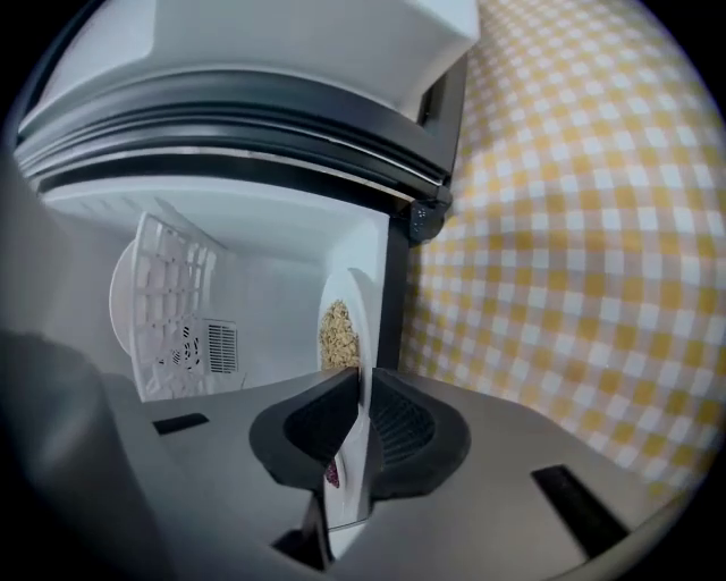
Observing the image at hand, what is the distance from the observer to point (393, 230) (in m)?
0.13

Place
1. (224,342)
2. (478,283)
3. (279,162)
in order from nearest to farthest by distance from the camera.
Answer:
(279,162), (478,283), (224,342)

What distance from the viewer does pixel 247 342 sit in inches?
10.32

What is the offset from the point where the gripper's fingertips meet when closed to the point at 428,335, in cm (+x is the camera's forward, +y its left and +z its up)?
(4.2, -6.5, 1.0)

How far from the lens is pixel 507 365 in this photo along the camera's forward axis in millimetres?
83

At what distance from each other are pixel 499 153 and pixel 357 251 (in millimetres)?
140

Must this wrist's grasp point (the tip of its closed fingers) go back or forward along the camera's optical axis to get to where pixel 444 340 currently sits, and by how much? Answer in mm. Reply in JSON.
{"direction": "forward", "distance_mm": 26}

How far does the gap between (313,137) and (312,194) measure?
0.04 metres

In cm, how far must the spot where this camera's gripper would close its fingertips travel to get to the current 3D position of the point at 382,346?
3.4

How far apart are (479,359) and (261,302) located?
12.16 inches

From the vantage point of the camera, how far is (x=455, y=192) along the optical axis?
123 mm

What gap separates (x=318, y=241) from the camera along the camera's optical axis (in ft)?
0.61

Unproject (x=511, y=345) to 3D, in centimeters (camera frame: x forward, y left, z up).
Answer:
(8.3, -8.9, -3.5)

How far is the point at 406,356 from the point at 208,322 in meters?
0.32

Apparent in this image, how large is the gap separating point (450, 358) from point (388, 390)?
71 millimetres

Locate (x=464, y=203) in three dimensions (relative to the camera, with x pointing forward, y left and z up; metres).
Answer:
(0.116, -0.079, 0.066)

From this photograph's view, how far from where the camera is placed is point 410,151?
0.08m

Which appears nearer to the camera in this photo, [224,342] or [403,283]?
[403,283]

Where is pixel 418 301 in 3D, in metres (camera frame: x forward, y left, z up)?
(0.162, -0.052, -0.013)

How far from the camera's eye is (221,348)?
0.799 ft

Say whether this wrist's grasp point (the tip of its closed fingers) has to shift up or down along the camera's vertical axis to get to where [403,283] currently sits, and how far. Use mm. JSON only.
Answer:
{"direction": "up", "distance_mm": 57}

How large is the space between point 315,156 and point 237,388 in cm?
37.7

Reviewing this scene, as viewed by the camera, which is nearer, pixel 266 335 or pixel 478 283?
pixel 478 283

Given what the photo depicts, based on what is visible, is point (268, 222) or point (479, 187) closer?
point (479, 187)

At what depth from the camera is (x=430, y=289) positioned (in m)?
0.15

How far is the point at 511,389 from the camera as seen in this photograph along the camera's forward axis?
0.08 meters

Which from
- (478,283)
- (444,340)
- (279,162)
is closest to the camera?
(279,162)
